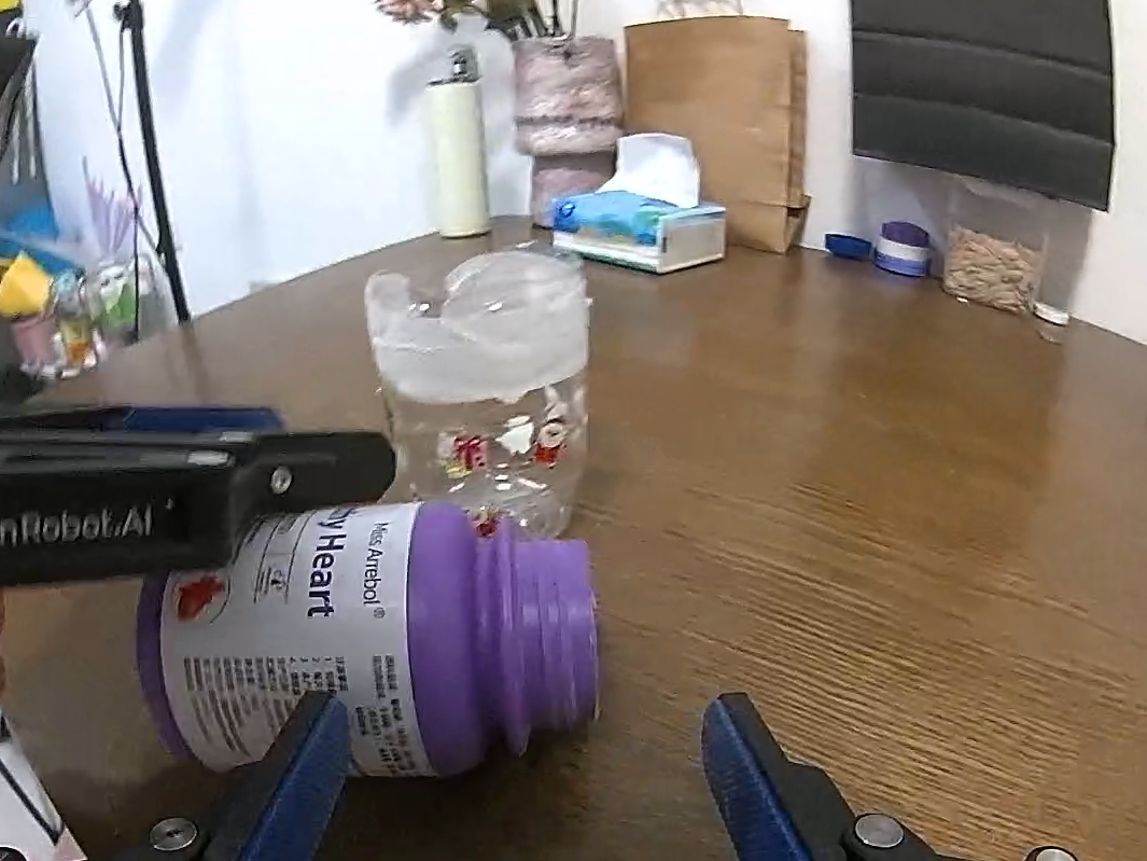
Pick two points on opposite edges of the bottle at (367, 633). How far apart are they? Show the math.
True size ≈ 5.6 cm
Endpoints: (367, 507), (367, 774)
Size in the image = 774 − 507 = 267 px
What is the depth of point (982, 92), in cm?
36.4
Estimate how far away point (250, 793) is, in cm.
8.2
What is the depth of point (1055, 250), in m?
0.474
